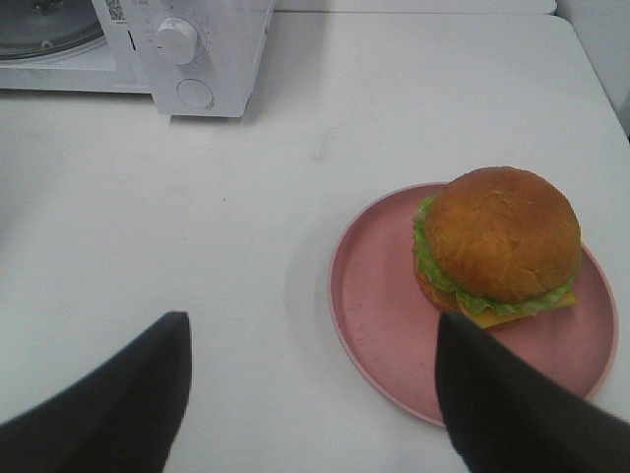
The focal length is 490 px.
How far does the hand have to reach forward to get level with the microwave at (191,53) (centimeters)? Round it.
~37 cm.
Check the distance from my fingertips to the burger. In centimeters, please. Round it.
~21 cm.
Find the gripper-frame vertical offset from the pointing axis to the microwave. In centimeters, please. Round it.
Up by 5 cm.
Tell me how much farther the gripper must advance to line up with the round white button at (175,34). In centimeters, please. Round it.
~36 cm.
